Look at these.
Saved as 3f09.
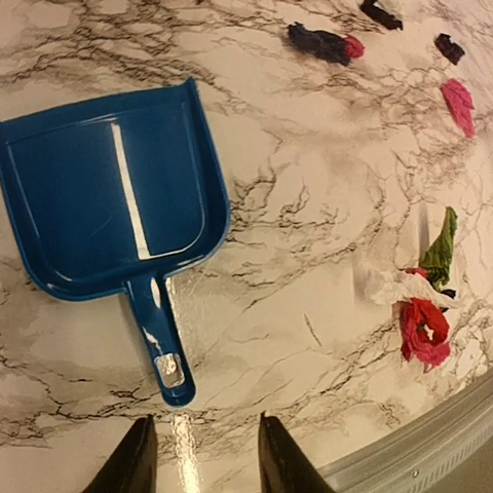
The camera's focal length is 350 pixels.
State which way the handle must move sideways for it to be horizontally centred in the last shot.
Right.

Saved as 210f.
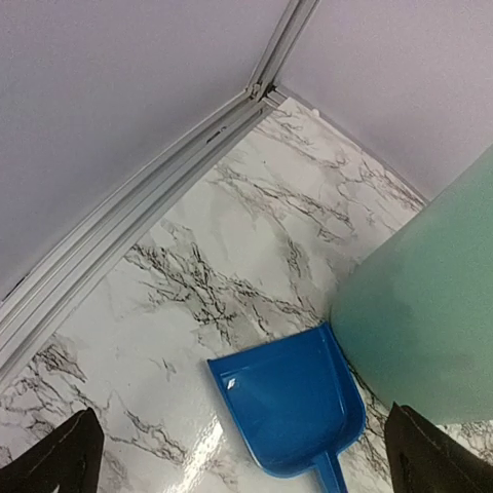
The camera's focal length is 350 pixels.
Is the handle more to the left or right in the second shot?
Right.

